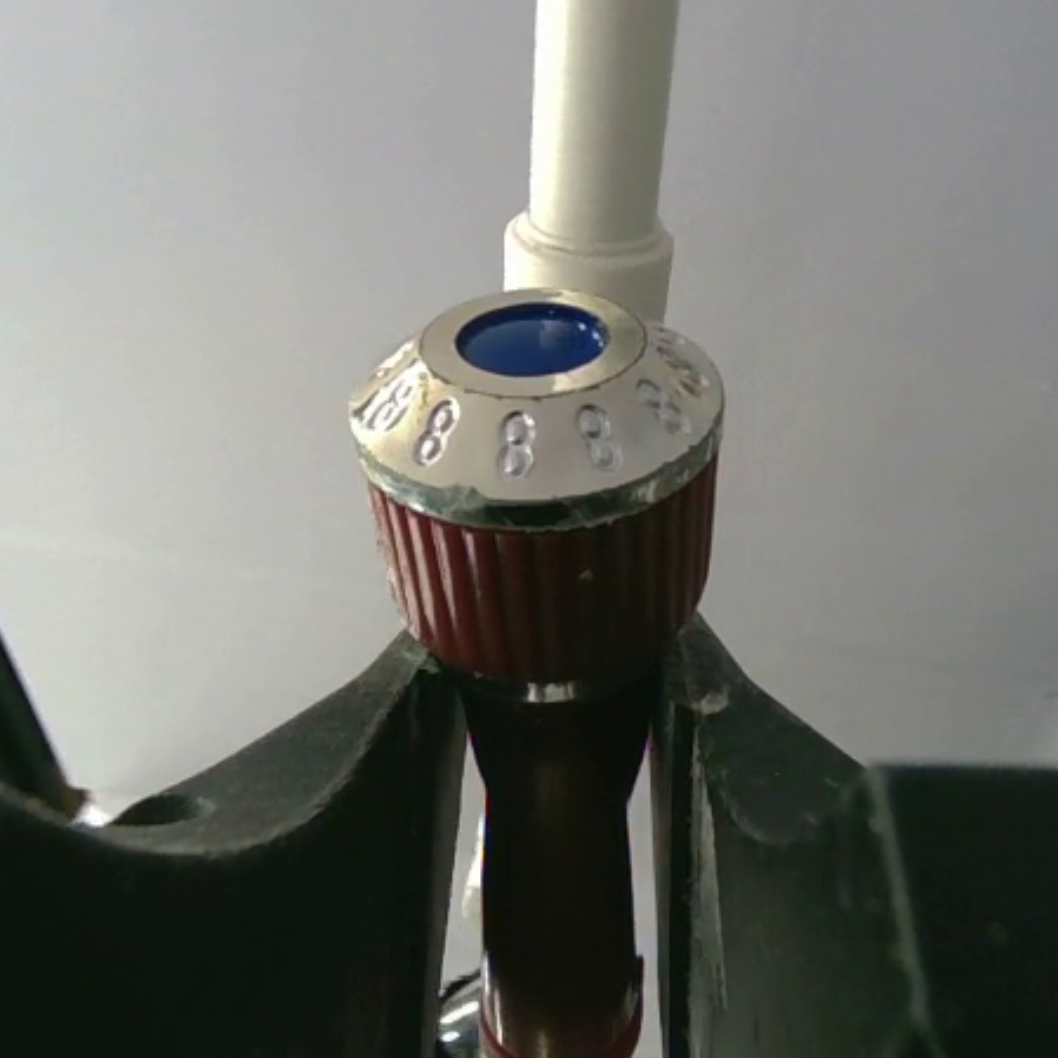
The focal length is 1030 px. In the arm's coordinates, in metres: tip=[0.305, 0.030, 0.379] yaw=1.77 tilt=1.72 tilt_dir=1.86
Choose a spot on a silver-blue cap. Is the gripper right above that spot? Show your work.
Silver-blue cap: pixel (540, 470)
Where the gripper would land: right of the image
Gap right in the image ≈ -0.012 m
Gap up in the image ≈ -0.055 m
Image right, in the arm's axes = (cos(yaw), sin(yaw)) = (cos(1.77), sin(1.77)) = (-0.198, 0.980)
Image up, in the arm's axes = (-sin(yaw), cos(yaw)) = (-0.980, -0.198)
Move = gap right × image right + gap up × image up = -0.012 × (-0.198, 0.980) + (-0.055) × (-0.980, -0.198) = (0.056, -0.001) m
Goal = tip + move = (0.305, 0.030) + (0.056, -0.001) = (0.361, 0.029) m
Distance to move = √(0.056² + (-0.001)²) = 0.056 m
Lined up (within 0.02 m)? 0.056 ≥ 0.02, so no
